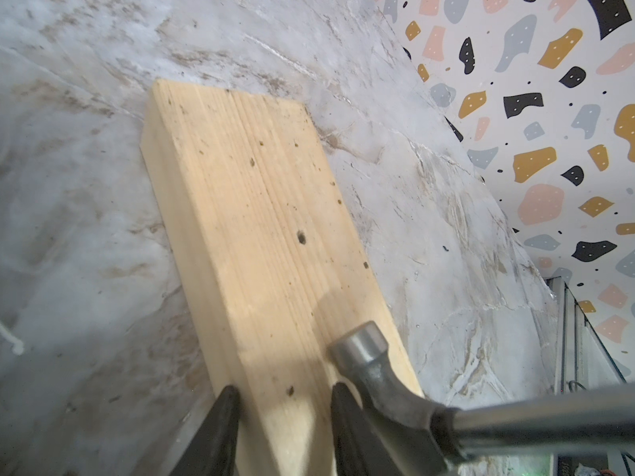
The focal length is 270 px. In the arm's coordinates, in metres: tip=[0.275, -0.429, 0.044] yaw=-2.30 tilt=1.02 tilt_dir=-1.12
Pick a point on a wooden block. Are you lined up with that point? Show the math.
Wooden block: pixel (277, 273)
Where the gripper would land if lowered vertically: (284, 398)
Error right in the image ≈ -0.008 m
Error up in the image ≈ 0.039 m
Image right, in the arm's axes = (cos(yaw), sin(yaw)) = (cos(-2.30), sin(-2.30)) = (-0.666, -0.746)
Image up, in the arm's axes = (-sin(yaw), cos(yaw)) = (0.746, -0.666)
Move = error right × image right + error up × image up = -0.008 × (-0.666, -0.746) + 0.039 × (0.746, -0.666) = (0.034, -0.020) m
New position = tip + move = (0.275, -0.429) + (0.034, -0.020) = (0.309, -0.449) m
Length of the move = √(0.034² + (-0.020)²) = 0.039 m
Lined up (within 0.02 m)? 0.039 ≥ 0.02, so no
